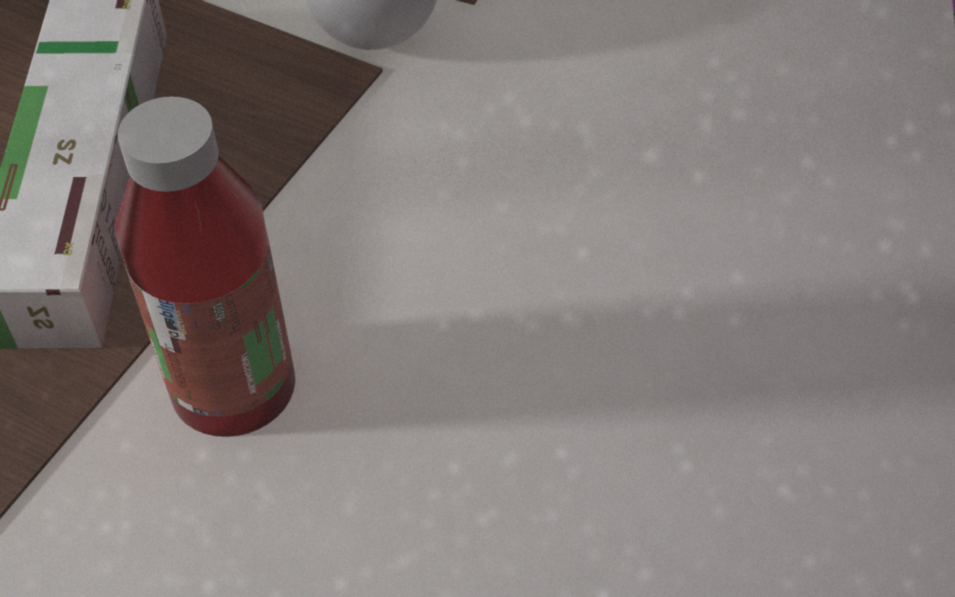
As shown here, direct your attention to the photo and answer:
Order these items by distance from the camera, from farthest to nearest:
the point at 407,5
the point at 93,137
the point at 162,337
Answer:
the point at 407,5 → the point at 93,137 → the point at 162,337

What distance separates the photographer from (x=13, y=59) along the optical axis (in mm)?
659

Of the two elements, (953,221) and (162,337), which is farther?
(953,221)

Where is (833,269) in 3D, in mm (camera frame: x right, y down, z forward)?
(154, -12, 577)

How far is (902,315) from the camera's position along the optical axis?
562mm

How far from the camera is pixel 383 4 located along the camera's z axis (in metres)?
0.616

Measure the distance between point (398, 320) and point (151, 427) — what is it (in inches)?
4.32

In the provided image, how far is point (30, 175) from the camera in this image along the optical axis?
0.557m

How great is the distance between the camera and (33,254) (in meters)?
0.531

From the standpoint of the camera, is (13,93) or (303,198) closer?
(303,198)

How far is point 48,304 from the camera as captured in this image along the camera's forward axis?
1.727 ft

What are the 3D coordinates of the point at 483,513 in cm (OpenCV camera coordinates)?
(0.2, 8.1, 50.5)

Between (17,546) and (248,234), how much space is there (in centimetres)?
15.4

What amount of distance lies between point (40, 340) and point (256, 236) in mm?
140

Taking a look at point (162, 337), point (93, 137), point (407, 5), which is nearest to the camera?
point (162, 337)

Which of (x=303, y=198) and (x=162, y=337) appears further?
(x=303, y=198)

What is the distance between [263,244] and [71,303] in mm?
106

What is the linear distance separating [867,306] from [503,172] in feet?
0.562

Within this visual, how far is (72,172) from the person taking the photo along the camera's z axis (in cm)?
55.8

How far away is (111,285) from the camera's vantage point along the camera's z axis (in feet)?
1.852

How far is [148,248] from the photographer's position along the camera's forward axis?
44.5 cm

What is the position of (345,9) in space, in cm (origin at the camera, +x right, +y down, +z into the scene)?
(-6.1, -13.4, 61.8)

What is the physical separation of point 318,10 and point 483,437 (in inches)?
9.01
